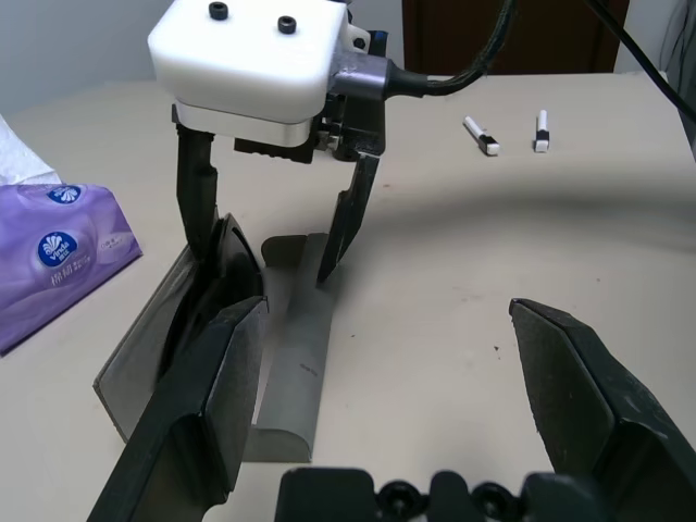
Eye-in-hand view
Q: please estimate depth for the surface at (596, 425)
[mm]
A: 76 mm
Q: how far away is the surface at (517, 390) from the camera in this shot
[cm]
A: 20.0 cm
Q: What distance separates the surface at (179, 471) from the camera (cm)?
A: 7.2 cm
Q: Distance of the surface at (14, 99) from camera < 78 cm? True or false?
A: false
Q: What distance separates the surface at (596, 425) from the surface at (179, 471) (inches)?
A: 2.9 in
